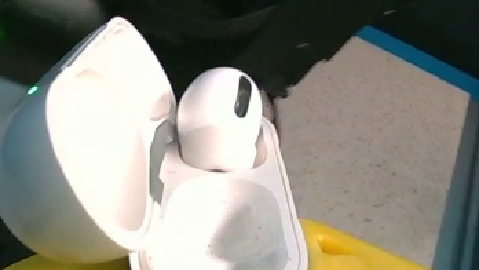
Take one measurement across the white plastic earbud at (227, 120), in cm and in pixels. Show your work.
True size ≈ 1.4 cm
Opposite edges: (178, 114), (260, 124)
Size in the image = sqrt((260 - 178)^2 + (124 - 114)^2) = 83 px
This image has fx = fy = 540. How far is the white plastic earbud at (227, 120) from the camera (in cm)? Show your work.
Depth = focal length * true size / size in the image = 540 * 1.4 / 83 = 9.1 cm
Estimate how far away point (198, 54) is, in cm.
19.6
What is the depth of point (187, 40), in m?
0.190
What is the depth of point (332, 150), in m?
0.512
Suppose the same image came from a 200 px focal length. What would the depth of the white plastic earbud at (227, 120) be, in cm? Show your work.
Depth = focal length * true size / size in the image = 200 * 1.4 / 83 = 3.4 cm
